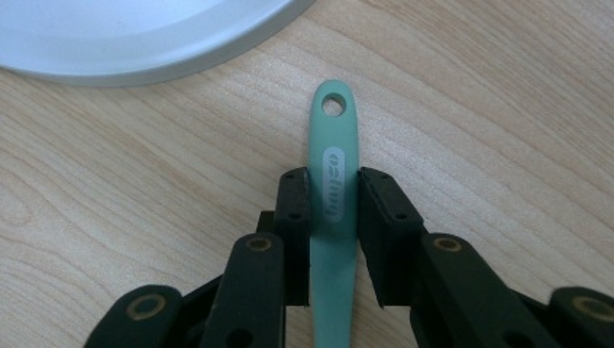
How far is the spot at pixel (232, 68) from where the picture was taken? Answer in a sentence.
Its depth is about 4 in.
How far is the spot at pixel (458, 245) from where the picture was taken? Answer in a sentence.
Its depth is about 3 in.
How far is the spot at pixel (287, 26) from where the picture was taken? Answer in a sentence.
Its depth is about 4 in.
